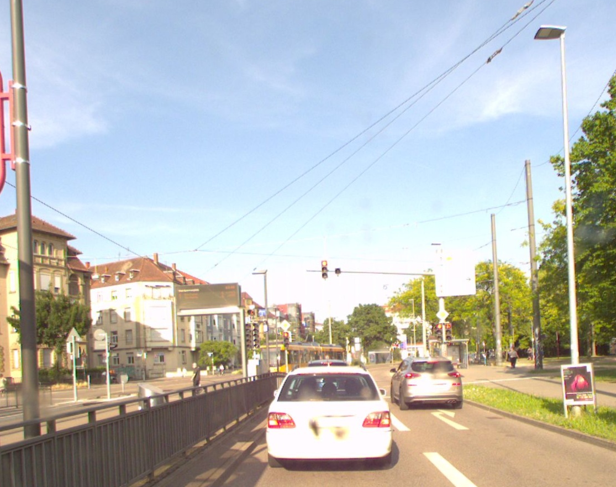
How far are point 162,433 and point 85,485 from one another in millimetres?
2011

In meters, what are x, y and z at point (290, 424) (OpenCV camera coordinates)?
(-0.23, 2.30, 6.61)

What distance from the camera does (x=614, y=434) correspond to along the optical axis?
8.55 meters

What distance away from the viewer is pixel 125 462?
204 inches

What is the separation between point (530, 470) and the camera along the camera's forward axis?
22.0ft

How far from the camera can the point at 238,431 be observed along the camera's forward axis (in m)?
10.4

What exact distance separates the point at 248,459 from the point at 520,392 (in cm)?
1265

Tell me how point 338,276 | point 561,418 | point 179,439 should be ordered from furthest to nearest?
point 338,276 > point 561,418 > point 179,439

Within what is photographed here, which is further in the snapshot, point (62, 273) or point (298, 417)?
point (62, 273)

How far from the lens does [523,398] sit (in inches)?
603

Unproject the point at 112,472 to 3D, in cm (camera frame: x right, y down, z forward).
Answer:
(-192, 220, 497)

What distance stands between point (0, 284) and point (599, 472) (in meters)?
58.5

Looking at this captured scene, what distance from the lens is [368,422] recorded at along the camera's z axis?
7.19 metres

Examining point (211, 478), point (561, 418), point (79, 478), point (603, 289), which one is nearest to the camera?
point (79, 478)

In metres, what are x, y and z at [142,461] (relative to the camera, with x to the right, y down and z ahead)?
(-1.84, 2.38, 5.66)

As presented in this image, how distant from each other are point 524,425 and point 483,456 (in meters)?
4.15

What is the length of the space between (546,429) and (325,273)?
14976 millimetres

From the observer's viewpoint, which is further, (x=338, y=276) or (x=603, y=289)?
(x=338, y=276)

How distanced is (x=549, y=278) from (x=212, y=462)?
24678mm

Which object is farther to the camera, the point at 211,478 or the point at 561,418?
the point at 561,418

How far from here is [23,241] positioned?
412 centimetres

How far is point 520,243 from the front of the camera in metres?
28.7

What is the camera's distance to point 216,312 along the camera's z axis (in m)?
14.0
